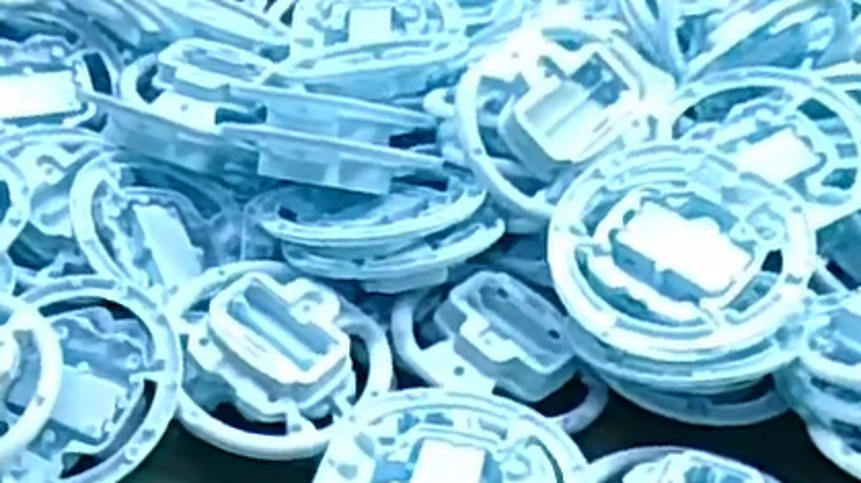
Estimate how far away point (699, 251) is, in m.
0.53
